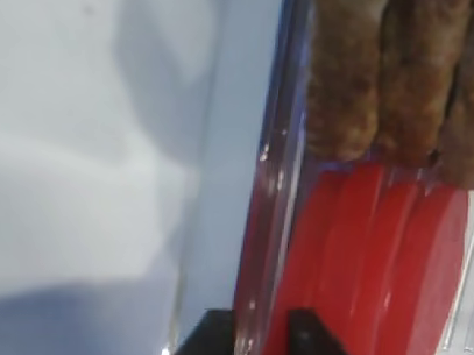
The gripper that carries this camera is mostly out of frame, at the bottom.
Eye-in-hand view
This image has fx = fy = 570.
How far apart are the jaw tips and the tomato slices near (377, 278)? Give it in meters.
0.034 m
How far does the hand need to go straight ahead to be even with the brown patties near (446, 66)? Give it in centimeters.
1.4 cm
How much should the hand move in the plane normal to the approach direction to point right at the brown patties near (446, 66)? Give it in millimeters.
Right: 37 mm and up: 58 mm
